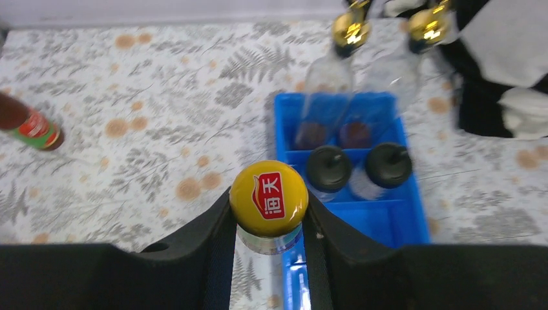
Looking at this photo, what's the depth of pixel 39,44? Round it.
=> 56 cm
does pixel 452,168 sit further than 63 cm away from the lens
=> no
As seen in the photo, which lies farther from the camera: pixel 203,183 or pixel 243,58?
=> pixel 243,58
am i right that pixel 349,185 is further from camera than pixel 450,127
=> no
